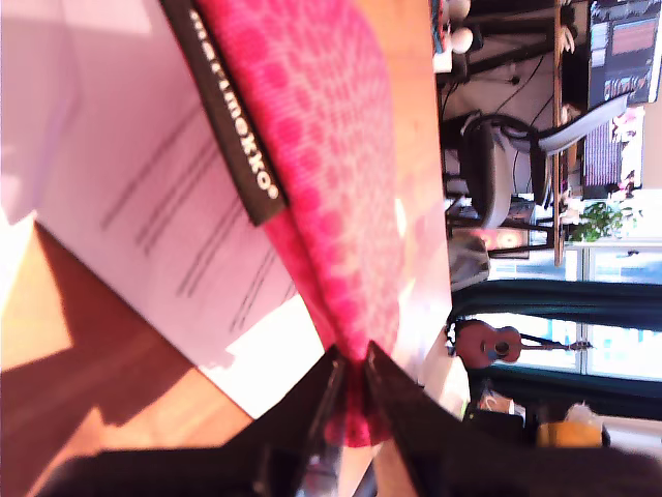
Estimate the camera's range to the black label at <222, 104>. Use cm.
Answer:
9.3 cm.
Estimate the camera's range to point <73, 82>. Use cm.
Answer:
13.5 cm.
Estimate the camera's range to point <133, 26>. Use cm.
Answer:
15.2 cm.
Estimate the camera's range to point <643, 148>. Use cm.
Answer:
282.8 cm.
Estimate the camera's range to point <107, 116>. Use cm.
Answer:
14.4 cm.
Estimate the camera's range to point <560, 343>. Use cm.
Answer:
332.2 cm.
